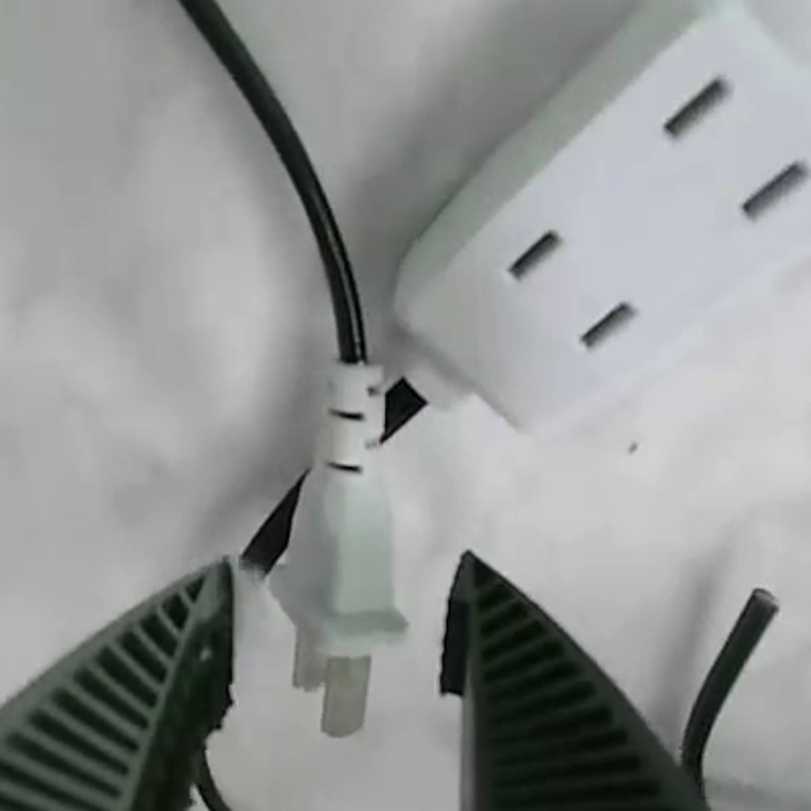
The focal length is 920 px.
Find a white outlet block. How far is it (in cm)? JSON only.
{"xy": [687, 168], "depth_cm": 11.1}
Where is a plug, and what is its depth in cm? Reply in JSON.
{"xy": [331, 585], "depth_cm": 13.2}
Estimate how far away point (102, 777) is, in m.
0.09
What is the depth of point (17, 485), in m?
0.17
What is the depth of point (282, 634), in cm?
17.9
